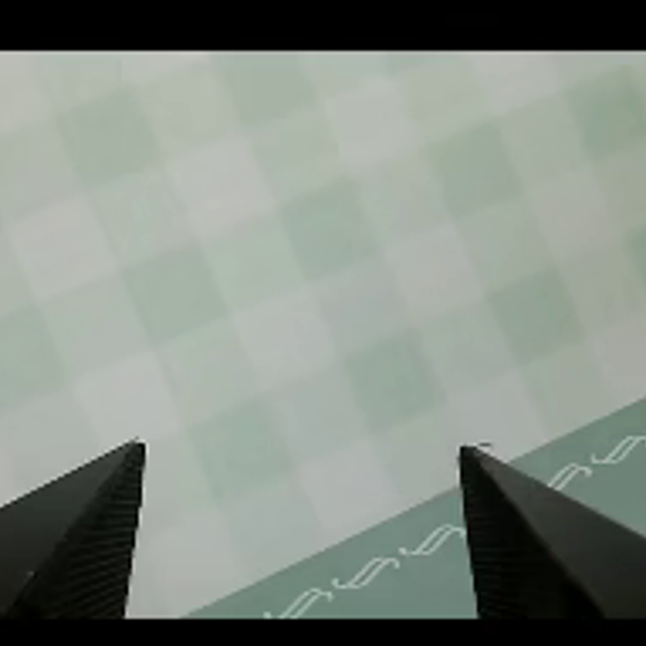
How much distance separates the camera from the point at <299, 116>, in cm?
38.7 centimeters
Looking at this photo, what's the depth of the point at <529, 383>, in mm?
395 millimeters
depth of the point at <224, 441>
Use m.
0.370 meters
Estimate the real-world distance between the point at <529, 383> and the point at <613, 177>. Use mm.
113 millimeters
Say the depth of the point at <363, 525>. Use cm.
37.7 centimeters
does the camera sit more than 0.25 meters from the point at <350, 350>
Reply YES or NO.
YES
